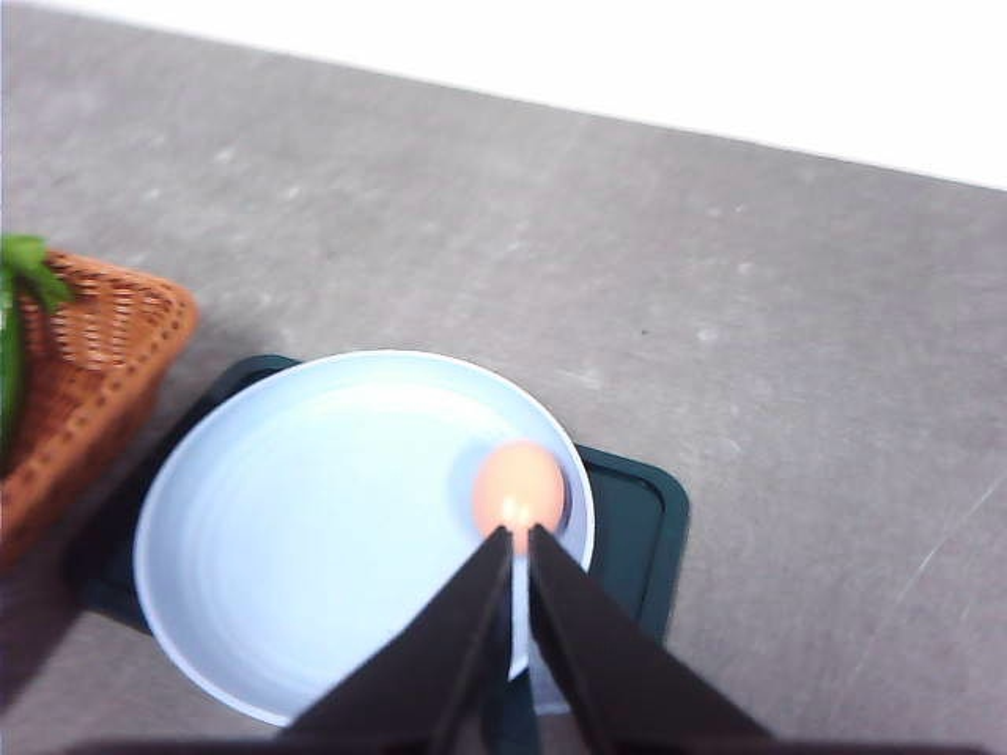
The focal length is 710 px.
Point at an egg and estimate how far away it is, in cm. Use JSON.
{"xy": [520, 480], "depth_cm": 31.9}
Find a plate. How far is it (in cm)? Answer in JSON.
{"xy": [306, 519], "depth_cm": 34.2}
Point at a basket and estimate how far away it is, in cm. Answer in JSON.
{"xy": [103, 353], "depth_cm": 39.8}
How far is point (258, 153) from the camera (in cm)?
59.3
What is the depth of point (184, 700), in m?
0.29
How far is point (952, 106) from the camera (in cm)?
57.7
